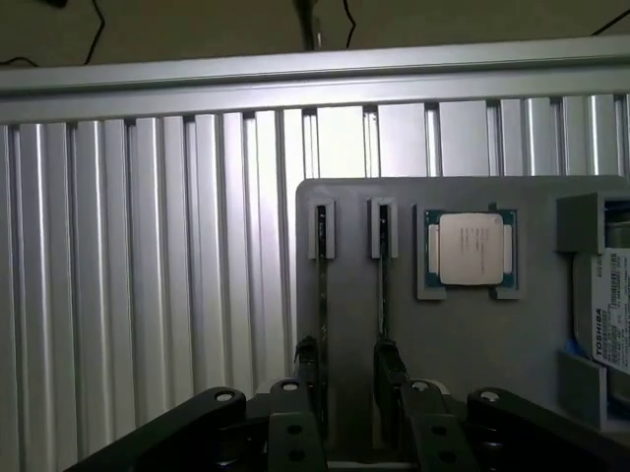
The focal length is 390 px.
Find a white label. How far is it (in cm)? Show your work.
Position in the image: (611, 310)
Edges: (610, 249), (610, 365)
Span in pixels = 365 - 249 = 116 px
True span ≈ 6.0 cm
Depth = focal length · true span / span in pixels = 390 · 6.0 / 116 = 20.2 cm
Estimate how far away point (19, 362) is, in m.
0.257
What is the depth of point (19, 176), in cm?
25.9
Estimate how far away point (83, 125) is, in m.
0.257
